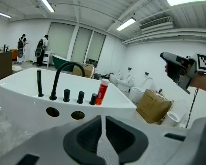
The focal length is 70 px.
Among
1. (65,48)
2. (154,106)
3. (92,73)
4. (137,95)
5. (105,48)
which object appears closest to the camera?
(154,106)

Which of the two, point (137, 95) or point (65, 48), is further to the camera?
point (65, 48)

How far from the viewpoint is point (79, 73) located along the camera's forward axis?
104.06 inches

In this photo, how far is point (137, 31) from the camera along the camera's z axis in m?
2.592

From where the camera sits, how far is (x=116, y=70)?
462.4 cm

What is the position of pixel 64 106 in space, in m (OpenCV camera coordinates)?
(-0.284, 0.177, 0.428)

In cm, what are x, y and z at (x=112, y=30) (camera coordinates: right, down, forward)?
(55.6, -311.0, 340.3)

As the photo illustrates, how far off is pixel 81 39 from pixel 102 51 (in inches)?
58.19

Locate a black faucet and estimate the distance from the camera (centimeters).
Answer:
(55,82), 38.3 centimeters

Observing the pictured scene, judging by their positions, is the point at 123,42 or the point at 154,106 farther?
the point at 123,42

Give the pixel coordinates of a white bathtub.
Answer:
(16, 93)

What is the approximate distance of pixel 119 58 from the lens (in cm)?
437.1

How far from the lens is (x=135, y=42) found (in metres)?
3.330

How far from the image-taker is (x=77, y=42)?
11.483ft

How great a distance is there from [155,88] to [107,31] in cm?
380.5

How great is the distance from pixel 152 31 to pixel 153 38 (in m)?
0.512

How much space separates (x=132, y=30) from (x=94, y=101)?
390.2 cm

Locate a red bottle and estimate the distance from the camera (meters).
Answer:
[102, 91], 0.485 meters

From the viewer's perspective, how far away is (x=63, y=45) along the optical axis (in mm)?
3297

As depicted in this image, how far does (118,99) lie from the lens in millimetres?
746
